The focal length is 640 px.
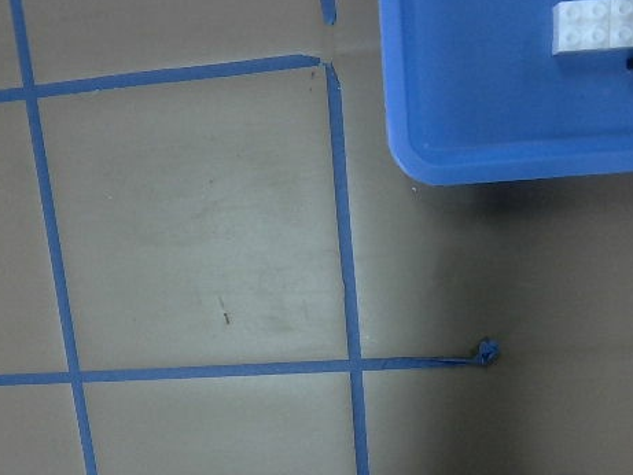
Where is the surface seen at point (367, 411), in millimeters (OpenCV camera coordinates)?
(42, 143, 518)

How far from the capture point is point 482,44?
0.459 m

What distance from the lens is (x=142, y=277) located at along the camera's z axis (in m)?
0.526

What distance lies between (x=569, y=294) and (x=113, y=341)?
37.2 cm

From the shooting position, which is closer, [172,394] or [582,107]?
[582,107]

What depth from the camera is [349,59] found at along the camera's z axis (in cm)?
47.5

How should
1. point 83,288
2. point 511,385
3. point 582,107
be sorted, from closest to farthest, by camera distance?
1. point 582,107
2. point 511,385
3. point 83,288

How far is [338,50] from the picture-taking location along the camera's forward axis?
1.559ft

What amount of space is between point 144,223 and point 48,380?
0.560 feet

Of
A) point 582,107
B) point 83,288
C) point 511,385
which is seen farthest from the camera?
point 83,288

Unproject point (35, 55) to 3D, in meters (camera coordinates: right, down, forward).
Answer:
(-0.223, -0.144, 0.508)

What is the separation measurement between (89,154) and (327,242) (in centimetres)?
20.5

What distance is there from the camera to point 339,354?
0.514 metres

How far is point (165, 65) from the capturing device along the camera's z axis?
495mm

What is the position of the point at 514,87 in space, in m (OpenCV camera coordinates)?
(0.143, -0.108, 0.461)

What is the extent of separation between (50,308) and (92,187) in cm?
11.3

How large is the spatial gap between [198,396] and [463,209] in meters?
0.268

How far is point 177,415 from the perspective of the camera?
542mm

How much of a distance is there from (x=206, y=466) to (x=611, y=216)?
1.269ft

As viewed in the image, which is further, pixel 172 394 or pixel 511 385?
pixel 172 394

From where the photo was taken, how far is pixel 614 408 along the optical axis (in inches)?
19.25

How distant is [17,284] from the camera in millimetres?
543

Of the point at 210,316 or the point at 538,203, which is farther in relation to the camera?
the point at 210,316
